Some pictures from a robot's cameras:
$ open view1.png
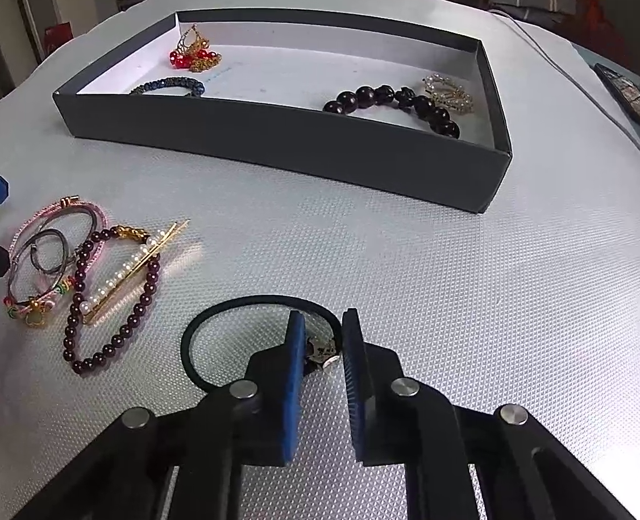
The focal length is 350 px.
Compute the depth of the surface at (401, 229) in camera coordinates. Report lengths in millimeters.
161 mm
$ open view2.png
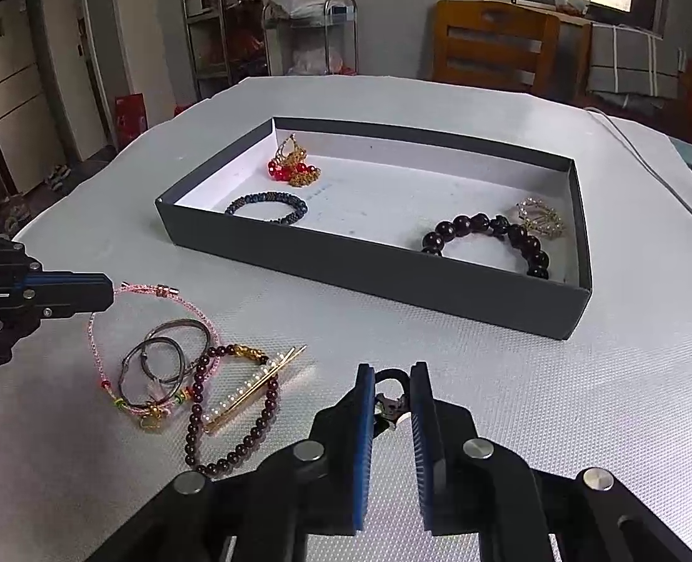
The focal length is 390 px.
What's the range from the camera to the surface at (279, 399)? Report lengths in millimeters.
183 mm
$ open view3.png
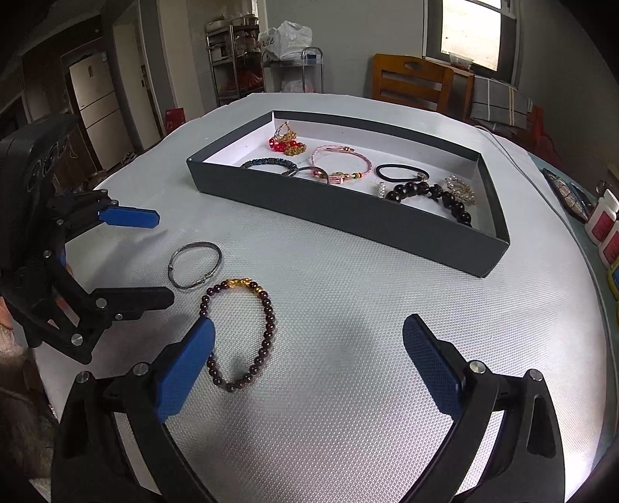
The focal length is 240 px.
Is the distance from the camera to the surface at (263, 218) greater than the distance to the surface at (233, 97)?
no
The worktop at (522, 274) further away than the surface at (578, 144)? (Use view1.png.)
no
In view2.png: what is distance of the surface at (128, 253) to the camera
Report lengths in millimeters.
288 mm
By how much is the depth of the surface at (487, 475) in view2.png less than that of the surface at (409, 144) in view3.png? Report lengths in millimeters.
186 mm
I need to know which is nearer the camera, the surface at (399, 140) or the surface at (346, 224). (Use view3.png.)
the surface at (346, 224)
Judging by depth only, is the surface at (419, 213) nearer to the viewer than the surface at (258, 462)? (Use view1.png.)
no
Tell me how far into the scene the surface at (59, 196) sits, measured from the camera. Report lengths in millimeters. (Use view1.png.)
173 mm
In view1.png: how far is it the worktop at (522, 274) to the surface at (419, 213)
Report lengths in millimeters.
60 mm
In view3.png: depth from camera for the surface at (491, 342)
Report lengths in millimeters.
116 mm
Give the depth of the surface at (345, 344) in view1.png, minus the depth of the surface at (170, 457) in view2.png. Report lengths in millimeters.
-59 mm
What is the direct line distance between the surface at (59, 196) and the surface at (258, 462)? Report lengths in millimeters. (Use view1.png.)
201 mm
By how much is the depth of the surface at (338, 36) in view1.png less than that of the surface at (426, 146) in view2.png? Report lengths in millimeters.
65 mm
